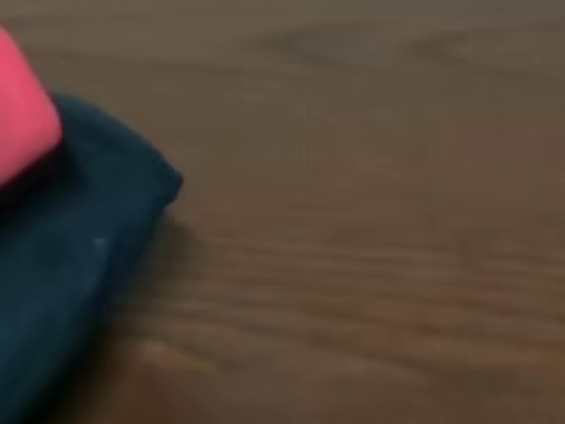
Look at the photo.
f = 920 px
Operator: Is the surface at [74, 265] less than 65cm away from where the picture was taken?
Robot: yes
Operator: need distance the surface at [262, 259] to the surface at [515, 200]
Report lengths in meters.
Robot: about 0.118m
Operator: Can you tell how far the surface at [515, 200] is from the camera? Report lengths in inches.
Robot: about 16.0in
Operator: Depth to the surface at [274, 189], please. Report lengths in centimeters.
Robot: about 41.3cm
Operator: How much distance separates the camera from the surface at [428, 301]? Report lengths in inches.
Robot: about 14.0in
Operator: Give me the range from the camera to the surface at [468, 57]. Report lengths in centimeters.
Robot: about 51.1cm
